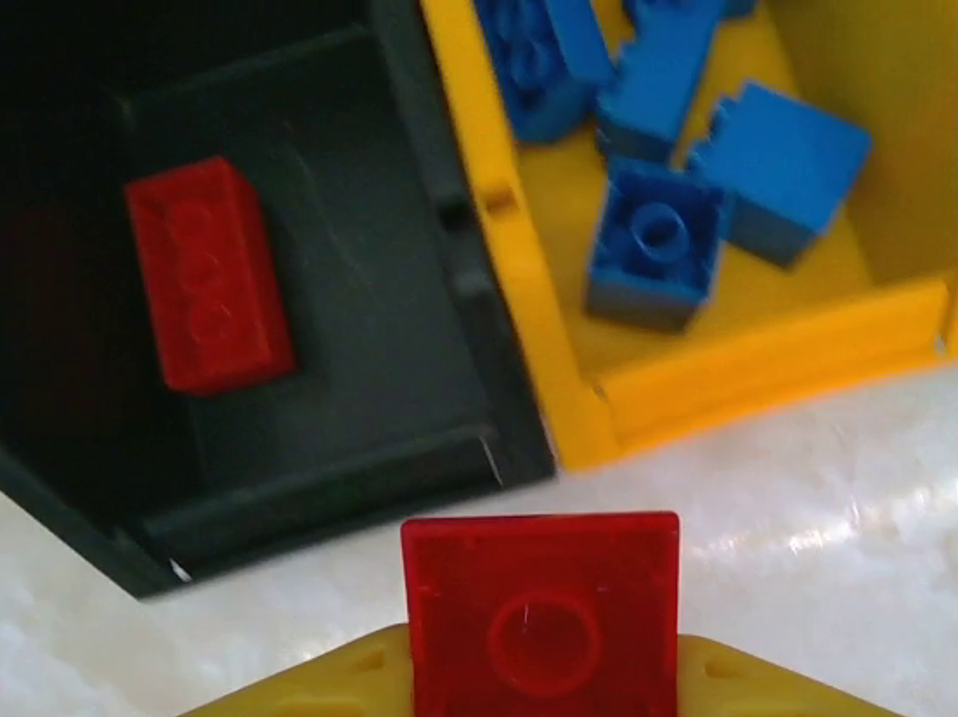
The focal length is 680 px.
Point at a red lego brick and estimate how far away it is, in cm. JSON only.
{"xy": [543, 615], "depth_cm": 7.2}
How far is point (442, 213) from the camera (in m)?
0.142
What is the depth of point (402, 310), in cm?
21.9
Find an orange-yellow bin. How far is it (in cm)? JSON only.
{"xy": [931, 191], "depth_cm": 17.2}
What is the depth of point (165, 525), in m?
0.172
